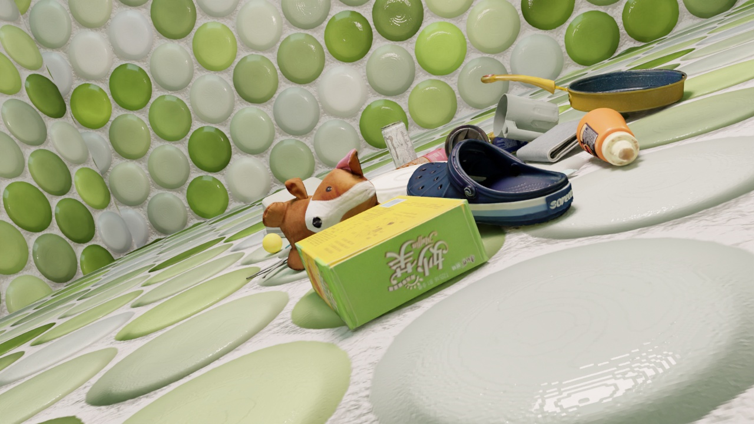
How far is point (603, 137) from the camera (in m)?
0.679
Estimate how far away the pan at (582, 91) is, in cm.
101.5
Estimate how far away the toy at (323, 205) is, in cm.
81.0
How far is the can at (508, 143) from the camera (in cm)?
115.4
